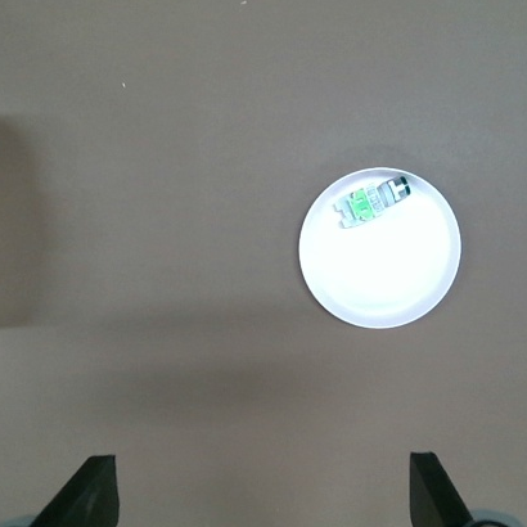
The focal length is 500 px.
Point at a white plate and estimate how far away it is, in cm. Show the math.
Position in the image: (383, 273)
Edge pixels: (300, 248), (460, 248)
Size in pixels = 460 − 300 = 160 px
Actual size ≈ 18.4 cm
Depth = focal length × actual size ÷ size in pixels = 500 × 18.4 ÷ 160 = 57.5 cm
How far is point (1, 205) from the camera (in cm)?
60.0
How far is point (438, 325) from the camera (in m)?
0.595
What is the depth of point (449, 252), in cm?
57.8
